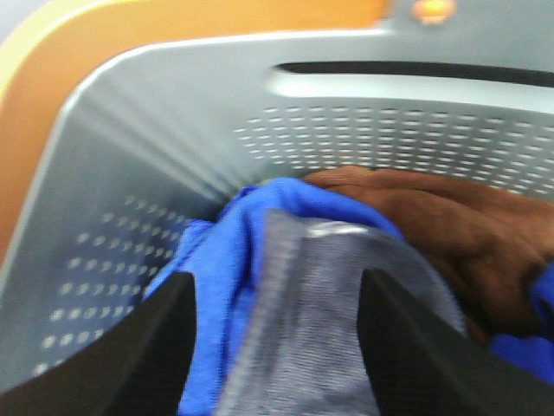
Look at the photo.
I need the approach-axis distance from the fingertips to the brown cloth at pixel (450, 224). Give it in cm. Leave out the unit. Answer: 9.4
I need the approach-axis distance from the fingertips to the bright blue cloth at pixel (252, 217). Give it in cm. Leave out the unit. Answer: 8.4
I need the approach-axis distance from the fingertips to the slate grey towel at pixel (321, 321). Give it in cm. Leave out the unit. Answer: 5.5
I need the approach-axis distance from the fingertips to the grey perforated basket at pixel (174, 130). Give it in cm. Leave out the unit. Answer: 8.0
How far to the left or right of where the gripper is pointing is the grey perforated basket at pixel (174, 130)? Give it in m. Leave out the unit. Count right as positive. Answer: -0.042
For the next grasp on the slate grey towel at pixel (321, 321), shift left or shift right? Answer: right
